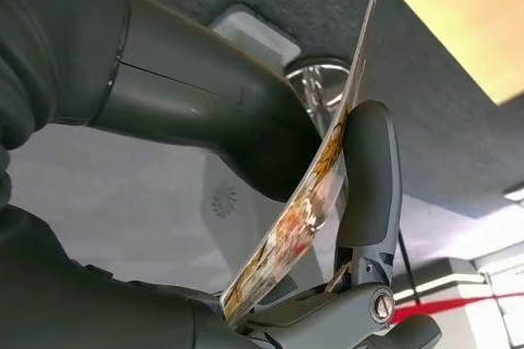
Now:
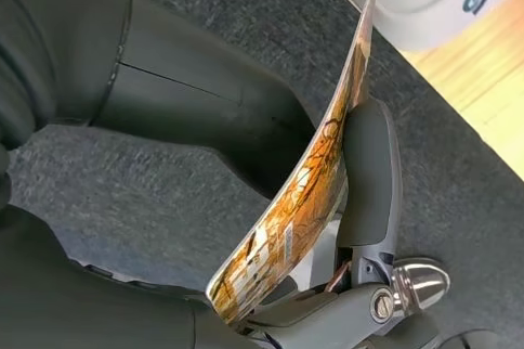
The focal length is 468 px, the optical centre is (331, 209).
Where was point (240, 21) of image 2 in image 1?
out of view
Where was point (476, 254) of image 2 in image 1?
[386, 56]
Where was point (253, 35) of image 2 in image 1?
out of view
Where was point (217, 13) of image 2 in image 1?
out of view
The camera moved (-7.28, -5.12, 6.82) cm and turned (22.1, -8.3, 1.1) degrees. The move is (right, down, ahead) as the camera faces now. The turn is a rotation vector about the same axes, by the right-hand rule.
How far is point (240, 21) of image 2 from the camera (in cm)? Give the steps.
Match in image 1: out of view, so can't triangulate
Depth by eye: about 95.9 cm
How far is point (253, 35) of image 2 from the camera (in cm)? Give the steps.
Match in image 1: out of view, so can't triangulate
Depth by eye: about 98.3 cm
